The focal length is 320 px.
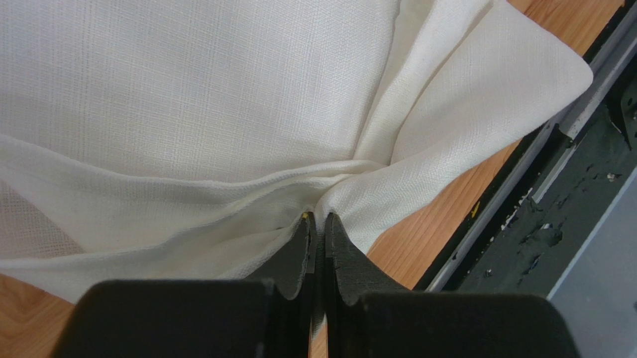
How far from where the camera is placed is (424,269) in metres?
0.21

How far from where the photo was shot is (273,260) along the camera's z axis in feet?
0.30

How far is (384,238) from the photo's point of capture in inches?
7.44

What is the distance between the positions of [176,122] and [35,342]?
98mm

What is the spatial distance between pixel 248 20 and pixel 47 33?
63mm

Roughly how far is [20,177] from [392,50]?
0.15 m

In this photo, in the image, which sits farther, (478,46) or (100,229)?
(478,46)

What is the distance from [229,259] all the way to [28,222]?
0.07m

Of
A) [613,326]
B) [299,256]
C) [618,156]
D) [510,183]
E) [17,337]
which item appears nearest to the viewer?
[299,256]

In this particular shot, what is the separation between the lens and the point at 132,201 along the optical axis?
12.0cm

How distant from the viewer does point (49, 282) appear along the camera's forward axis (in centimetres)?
11.4

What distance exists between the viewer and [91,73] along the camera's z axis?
4.16 inches

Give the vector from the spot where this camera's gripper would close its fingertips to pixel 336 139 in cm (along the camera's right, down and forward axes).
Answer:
(0.7, -3.9, 0.2)

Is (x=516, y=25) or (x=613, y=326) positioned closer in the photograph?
(x=516, y=25)

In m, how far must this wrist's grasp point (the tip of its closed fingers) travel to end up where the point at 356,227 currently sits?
0.02

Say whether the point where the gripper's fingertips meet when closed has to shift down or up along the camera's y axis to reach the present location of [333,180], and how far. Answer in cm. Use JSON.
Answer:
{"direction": "up", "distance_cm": 2.0}

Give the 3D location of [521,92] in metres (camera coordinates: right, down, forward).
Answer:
(0.095, -0.043, 0.153)

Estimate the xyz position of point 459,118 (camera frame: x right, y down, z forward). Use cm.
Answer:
(6.4, -3.0, 15.2)

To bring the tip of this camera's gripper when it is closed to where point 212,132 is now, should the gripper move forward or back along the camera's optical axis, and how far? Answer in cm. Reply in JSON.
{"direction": "back", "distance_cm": 2.2}

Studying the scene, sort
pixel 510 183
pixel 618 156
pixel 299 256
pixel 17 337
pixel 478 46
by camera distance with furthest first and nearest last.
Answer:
1. pixel 618 156
2. pixel 510 183
3. pixel 478 46
4. pixel 17 337
5. pixel 299 256

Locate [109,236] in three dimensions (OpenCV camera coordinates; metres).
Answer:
(-0.080, 0.021, 0.120)

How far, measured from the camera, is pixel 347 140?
0.15 meters

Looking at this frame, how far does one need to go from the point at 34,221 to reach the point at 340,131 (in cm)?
12.1

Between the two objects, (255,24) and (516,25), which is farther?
(516,25)

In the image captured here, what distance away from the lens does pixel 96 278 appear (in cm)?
12.0

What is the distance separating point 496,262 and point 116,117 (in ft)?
0.85

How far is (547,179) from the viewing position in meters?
0.25
